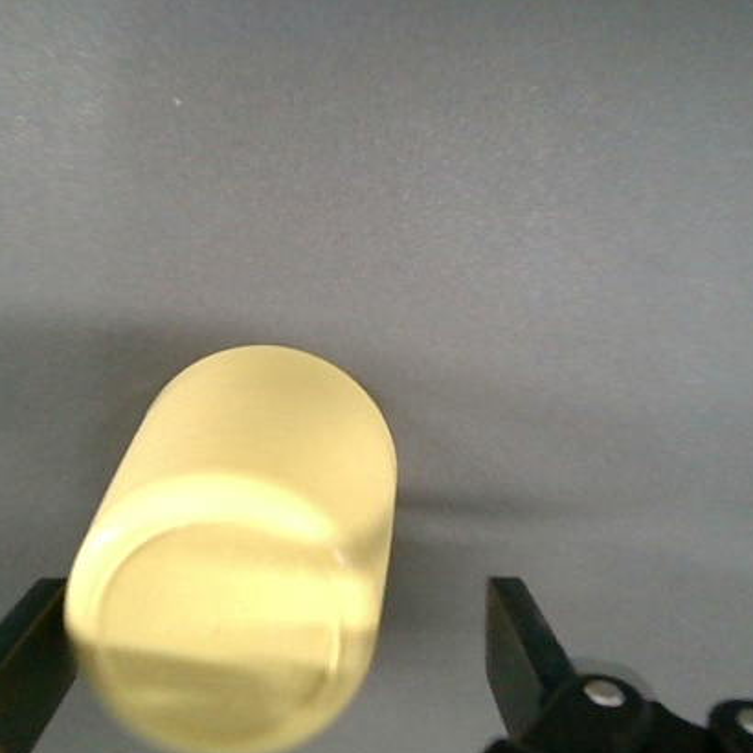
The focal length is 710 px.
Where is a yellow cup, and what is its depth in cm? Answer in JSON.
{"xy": [228, 579], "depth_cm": 12.3}
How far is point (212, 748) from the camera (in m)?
0.131
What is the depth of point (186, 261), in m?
0.199
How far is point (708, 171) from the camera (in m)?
0.192
